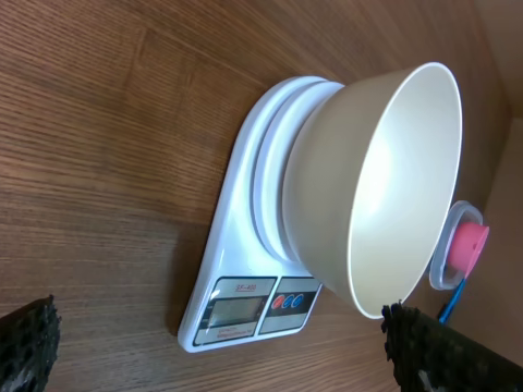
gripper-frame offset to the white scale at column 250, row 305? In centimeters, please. 1.6 to the right / 12.4 down / 13.9 forward
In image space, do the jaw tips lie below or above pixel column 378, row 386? Above
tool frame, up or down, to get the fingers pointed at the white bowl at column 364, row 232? down
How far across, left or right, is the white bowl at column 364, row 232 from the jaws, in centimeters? 11.6 to the right
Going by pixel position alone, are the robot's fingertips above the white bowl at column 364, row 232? No
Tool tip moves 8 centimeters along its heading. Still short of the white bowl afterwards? Yes
